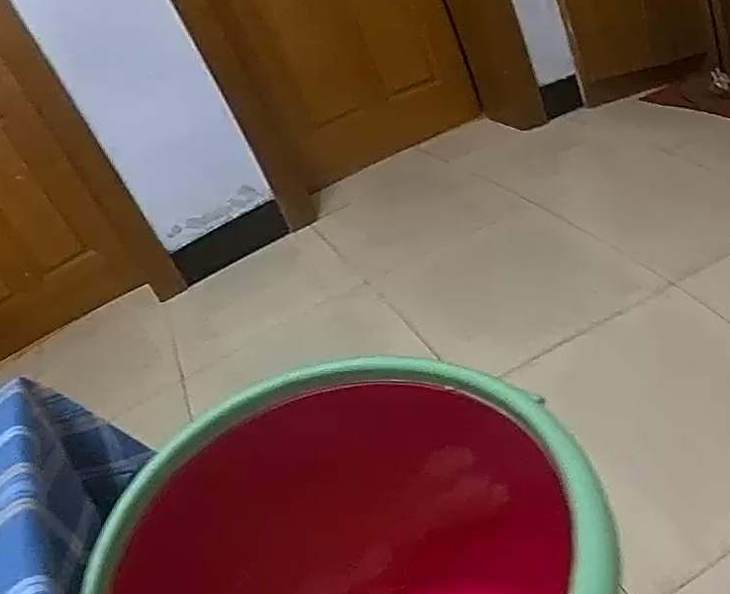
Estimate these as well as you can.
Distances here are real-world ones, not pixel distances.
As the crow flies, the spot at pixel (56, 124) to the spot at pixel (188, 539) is 152 cm.
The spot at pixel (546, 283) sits 126 cm from the camera.
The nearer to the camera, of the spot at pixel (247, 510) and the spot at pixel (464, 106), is the spot at pixel (247, 510).
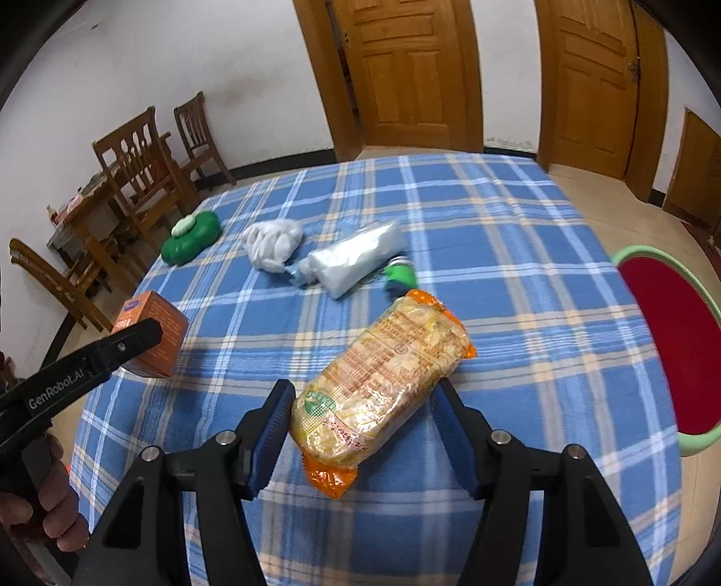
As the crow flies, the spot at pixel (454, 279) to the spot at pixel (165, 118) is 280 cm.
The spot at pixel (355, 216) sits 27 cm from the camera.
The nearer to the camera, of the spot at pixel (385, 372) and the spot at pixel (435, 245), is the spot at pixel (385, 372).
